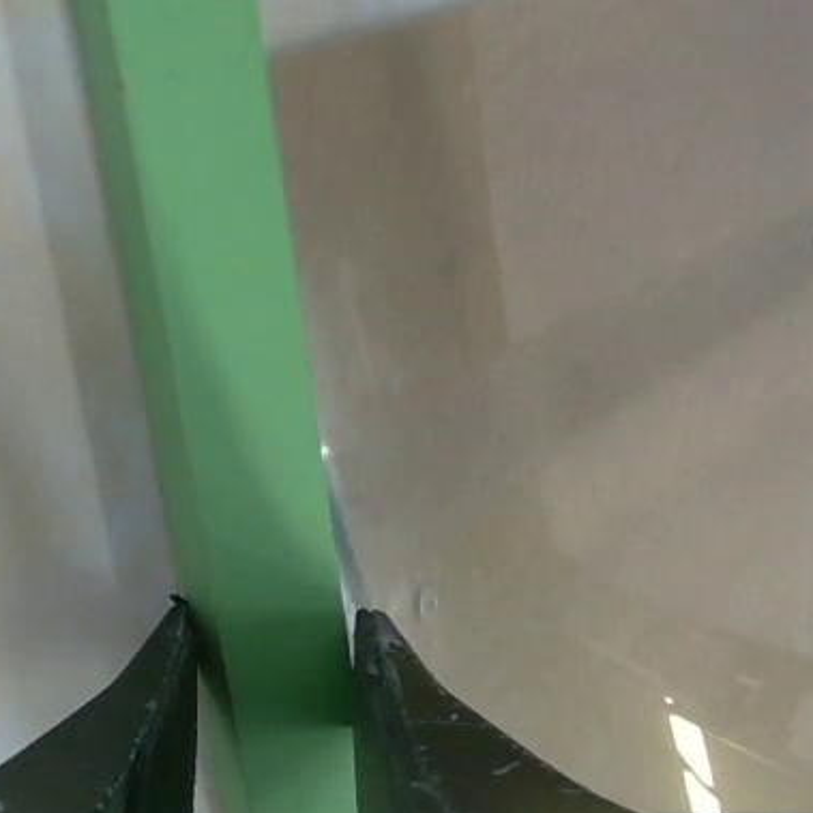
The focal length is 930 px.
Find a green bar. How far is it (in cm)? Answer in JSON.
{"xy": [174, 52], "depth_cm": 11.6}
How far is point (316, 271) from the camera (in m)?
0.148
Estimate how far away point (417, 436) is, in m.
0.160
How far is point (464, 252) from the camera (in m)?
0.157
